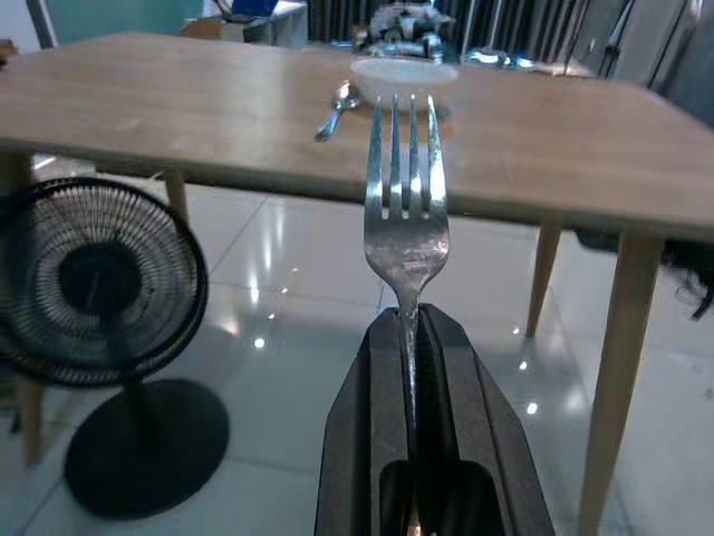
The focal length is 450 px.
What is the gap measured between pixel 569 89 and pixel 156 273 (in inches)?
29.71

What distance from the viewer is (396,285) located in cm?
11.4

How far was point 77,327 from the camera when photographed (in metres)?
0.649

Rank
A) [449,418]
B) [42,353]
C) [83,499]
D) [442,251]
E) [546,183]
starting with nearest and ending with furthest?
[449,418]
[442,251]
[546,183]
[42,353]
[83,499]

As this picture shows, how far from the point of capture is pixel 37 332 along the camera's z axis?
0.618m

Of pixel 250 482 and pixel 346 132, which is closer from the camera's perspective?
pixel 346 132

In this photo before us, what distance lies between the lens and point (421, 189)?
5.24 inches

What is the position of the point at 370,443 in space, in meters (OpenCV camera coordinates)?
(0.002, 0.027, 0.067)

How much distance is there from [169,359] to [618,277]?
2.046 ft

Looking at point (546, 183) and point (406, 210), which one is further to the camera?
point (546, 183)

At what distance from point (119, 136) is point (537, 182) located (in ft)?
1.359

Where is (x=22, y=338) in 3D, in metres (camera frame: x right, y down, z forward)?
(-0.452, 0.104, 0.607)

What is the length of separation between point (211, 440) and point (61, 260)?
0.473 m

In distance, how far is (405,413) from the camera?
72mm

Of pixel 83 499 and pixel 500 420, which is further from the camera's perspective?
pixel 83 499

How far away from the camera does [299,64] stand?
2.665 feet

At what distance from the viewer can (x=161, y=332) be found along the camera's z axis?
67.5 centimetres

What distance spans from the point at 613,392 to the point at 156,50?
93.4 centimetres

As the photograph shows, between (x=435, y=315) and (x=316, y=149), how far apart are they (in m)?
0.387

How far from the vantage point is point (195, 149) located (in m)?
0.439

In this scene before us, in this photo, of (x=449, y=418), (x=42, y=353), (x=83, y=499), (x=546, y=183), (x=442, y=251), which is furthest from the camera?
(x=83, y=499)

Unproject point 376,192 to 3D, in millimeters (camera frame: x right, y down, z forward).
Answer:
(5, -20, 134)

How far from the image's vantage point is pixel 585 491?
0.689m
